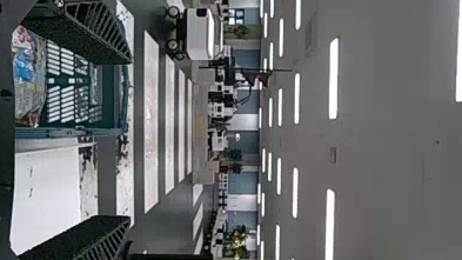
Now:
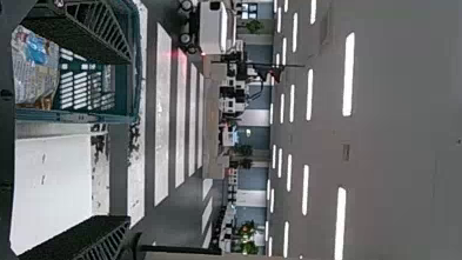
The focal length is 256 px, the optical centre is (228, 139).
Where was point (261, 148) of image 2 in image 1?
[251, 152]
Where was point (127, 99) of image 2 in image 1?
[114, 112]
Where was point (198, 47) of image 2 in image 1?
[185, 53]
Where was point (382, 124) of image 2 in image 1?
[367, 126]
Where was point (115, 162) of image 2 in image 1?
[103, 171]
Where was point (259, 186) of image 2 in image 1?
[249, 190]
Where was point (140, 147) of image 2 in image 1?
[129, 154]
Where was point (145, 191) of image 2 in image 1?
[134, 198]
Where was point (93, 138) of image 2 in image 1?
[80, 148]
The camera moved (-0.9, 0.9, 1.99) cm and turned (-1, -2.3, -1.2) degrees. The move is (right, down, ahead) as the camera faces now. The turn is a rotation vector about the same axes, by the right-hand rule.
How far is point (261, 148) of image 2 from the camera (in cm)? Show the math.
Same point in image 1: (251, 152)
Lens distortion: small
Without the rotation = (251, 152) rotated by (1, 2.3, 1.2) degrees = (261, 148)
Disparity in x = 261 - 261 = 0 px, too small to triangulate
Estimated depth ≈ 1330.0 cm
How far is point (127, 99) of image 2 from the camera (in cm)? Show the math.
Same point in image 1: (114, 112)
Lens distortion: small
Without the rotation = (114, 112) rotated by (1, 2.3, 1.2) degrees = (127, 106)
Disparity in y = 106 - 99 = 7 px, too small to triangulate
Estimated depth ≈ 43.9 cm
